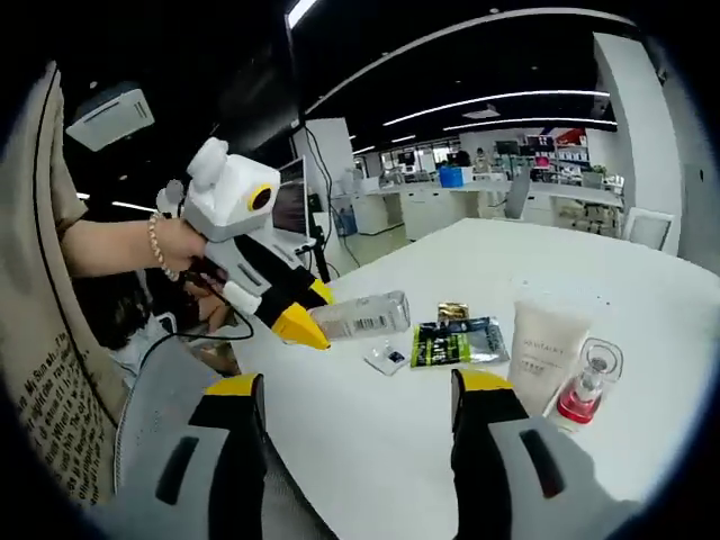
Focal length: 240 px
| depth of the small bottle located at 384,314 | 18 cm |
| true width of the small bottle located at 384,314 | 3 cm |
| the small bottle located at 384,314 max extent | 7 cm |
